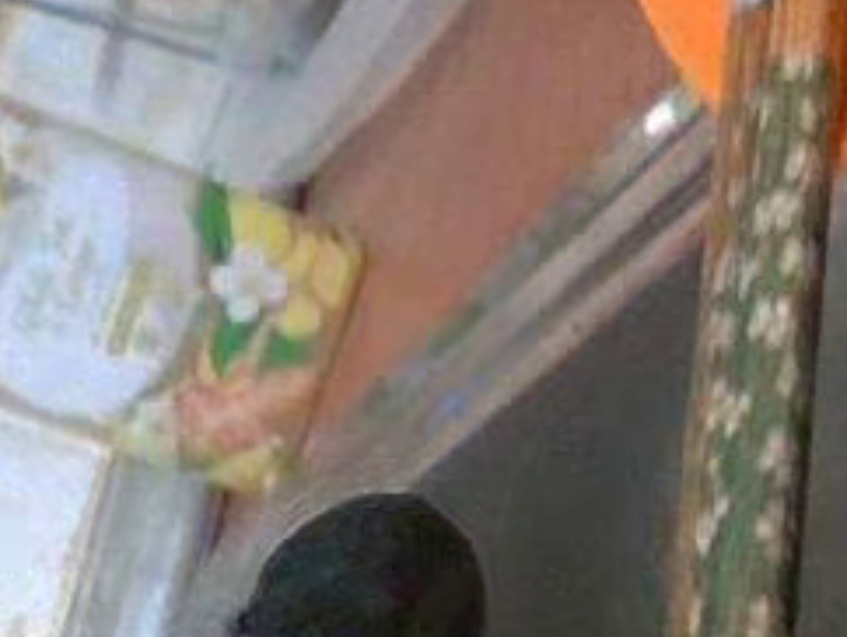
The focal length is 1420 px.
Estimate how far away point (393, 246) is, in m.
0.360
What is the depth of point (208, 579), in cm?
39.5
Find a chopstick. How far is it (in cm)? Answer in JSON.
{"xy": [750, 425], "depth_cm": 10.7}
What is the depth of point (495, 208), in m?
0.299
